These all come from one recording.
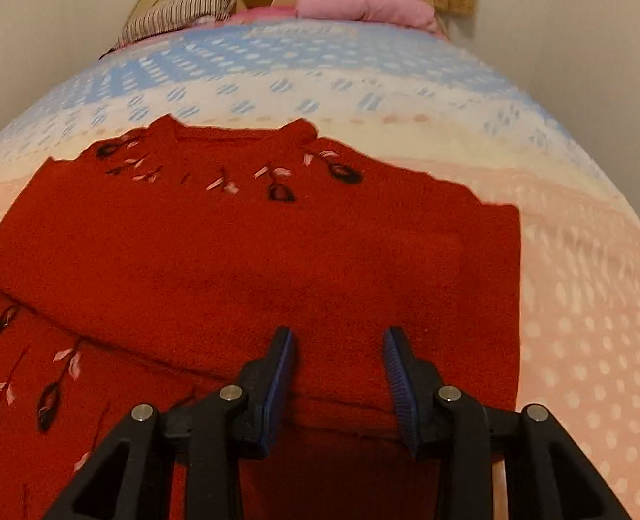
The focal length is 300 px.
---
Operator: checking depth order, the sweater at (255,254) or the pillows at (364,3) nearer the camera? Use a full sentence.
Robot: When the sweater at (255,254) and the pillows at (364,3) are compared by distance to the camera, the closer is the sweater.
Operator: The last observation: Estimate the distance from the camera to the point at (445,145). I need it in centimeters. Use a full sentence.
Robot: The distance between the camera and the point at (445,145) comes out to 23.2 centimetres.
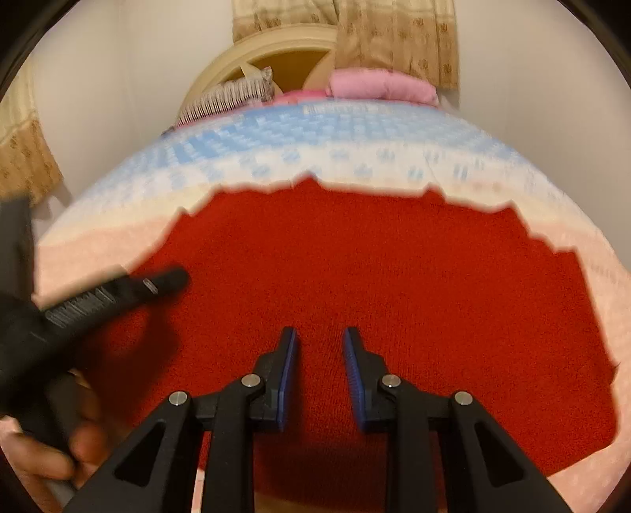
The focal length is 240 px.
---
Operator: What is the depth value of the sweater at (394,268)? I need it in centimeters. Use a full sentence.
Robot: From the look of it, the sweater at (394,268) is 14.7 centimetres from the camera.
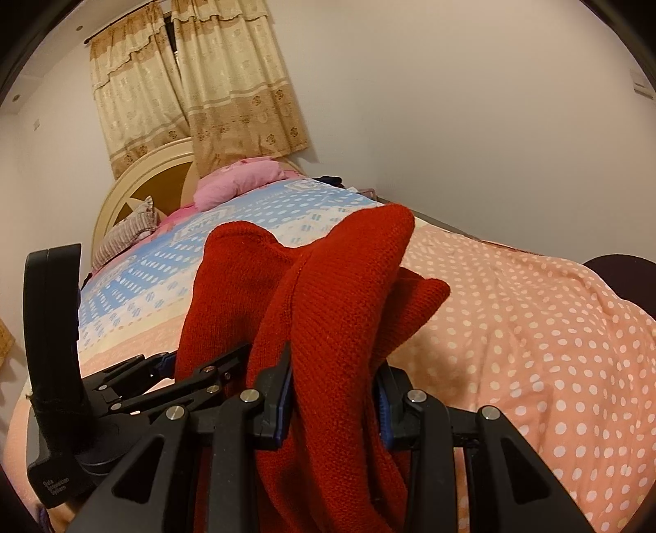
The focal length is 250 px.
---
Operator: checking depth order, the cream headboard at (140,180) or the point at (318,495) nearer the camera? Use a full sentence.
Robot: Looking at the cream headboard at (140,180) and the point at (318,495), the camera sits closer to the point at (318,495).
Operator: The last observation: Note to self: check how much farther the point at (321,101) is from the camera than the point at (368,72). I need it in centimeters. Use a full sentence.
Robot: The point at (321,101) is more remote from the camera than the point at (368,72) by 29.5 centimetres.
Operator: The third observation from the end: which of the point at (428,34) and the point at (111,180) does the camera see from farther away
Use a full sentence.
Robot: For the point at (428,34) versus the point at (111,180), the deeper object is the point at (428,34).
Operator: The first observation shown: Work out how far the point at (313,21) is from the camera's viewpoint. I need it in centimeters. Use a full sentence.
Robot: The distance between the camera and the point at (313,21) comes out to 77.8 centimetres.
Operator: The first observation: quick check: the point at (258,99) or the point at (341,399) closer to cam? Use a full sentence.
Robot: The point at (258,99) and the point at (341,399) differ in depth, and the closer of them is the point at (341,399).
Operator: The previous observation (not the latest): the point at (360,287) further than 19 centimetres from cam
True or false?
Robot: False.
